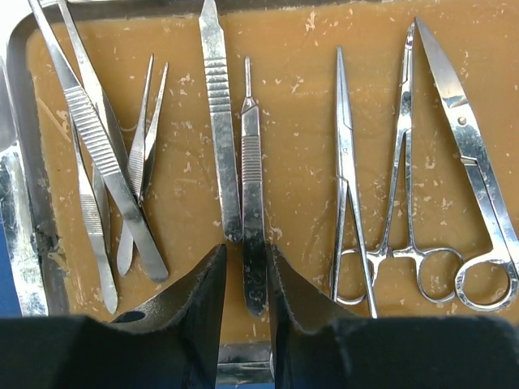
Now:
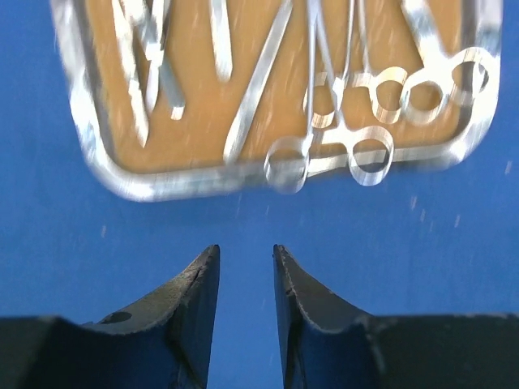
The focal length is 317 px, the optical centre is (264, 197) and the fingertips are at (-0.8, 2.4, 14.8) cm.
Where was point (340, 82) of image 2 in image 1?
[373, 258]
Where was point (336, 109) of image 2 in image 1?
[368, 288]
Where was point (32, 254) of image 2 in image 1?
out of view
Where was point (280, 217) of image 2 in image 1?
out of view
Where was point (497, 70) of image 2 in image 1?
out of view
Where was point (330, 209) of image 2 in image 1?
out of view
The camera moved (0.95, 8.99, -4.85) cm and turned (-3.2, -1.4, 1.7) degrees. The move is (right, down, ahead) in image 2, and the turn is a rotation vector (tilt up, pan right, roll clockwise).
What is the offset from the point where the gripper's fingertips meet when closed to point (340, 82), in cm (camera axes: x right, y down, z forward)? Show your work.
Match in image 1: (373, 258)
Lens distortion: small
With the camera's turn undone = (373, 258) rotated by (3.2, 1.4, -1.7) degrees = (382, 237)
Parallax in y = 237 - 82 = 155 px
Pixels from centre = 237 - 197 = 40 px
Depth = (focal length × move down - pixels from centre × move ahead) / parallax = (317 × 8.99 - 40 × (-4.85)) / 155 = (2849.83 - (-194)) / 155 = 3043.83 / 155 = 19.6 cm
Right of the camera = (x - centre x) × depth / focal length = (340 - 264) × 19.6 / 317 = 4.7 cm
Down from the camera = (y - centre y) × depth / focal length = (82 - 197) × 19.6 / 317 = -7.1 cm
From the fingertips = (right, down, depth) - fingertips = (4.7, -7.1, 19.6) - (-0.8, 2.4, 14.8) = (5.5, -9.5, 4.8) cm
If I closed now, would that point be between the fingertips? no
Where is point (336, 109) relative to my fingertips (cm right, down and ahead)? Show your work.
Match in image 1: (368, 288)
Lens distortion: small
With the camera's turn undone = (368, 288) rotated by (3.2, 1.4, -1.7) degrees = (378, 267)
Parallax in y = 267 - 109 = 158 px
Pixels from centre = 267 - 197 = 70 px
Depth = (focal length × move down - pixels from centre × move ahead) / parallax = (317 × 8.99 - 70 × (-4.85)) / 158 = (2849.83 - (-339.5)) / 158 = 3189.33 / 158 = 20.2 cm
Right of the camera = (x - centre x) × depth / focal length = (336 - 264) × 20.2 / 317 = 4.6 cm
Down from the camera = (y - centre y) × depth / focal length = (109 - 197) × 20.2 / 317 = -5.6 cm
From the fingertips = (right, down, depth) - fingertips = (4.6, -5.6, 20.2) - (-0.8, 2.4, 14.8) = (5.4, -8.0, 5.4) cm
If I closed now, would that point be between the fingertips? no
